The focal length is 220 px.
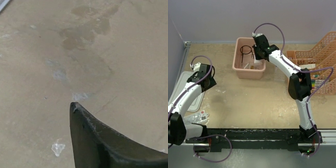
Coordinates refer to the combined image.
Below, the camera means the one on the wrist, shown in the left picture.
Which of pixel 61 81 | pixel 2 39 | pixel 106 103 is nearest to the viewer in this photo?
pixel 2 39

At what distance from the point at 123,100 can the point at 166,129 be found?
7.3 centimetres

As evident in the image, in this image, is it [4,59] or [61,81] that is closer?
[4,59]

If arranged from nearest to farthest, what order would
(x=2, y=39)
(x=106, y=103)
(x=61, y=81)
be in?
1. (x=2, y=39)
2. (x=61, y=81)
3. (x=106, y=103)

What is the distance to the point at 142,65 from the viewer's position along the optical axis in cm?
27.9

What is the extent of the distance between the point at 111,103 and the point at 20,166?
0.133 meters

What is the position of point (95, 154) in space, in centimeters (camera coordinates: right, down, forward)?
(0.4, 2.5, 8.2)

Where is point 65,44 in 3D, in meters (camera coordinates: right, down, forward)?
(-0.021, -0.043, 0.246)

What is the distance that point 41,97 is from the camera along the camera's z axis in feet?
0.827

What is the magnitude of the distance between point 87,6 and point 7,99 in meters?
0.137

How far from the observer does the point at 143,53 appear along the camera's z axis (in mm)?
276

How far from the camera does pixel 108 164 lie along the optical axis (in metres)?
0.069

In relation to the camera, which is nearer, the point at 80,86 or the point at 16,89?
the point at 16,89

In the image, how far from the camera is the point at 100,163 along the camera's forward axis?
7.7 centimetres

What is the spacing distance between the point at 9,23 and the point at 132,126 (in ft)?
0.635

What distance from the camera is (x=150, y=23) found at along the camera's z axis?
0.269 meters

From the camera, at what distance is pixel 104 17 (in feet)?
0.827

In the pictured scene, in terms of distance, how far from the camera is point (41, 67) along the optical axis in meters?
0.244

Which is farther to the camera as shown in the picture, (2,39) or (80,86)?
(80,86)

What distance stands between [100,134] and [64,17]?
175mm

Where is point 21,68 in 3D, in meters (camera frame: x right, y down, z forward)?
(-0.069, -0.017, 0.238)

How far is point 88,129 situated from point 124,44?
0.608ft

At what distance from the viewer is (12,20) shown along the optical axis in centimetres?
22.4
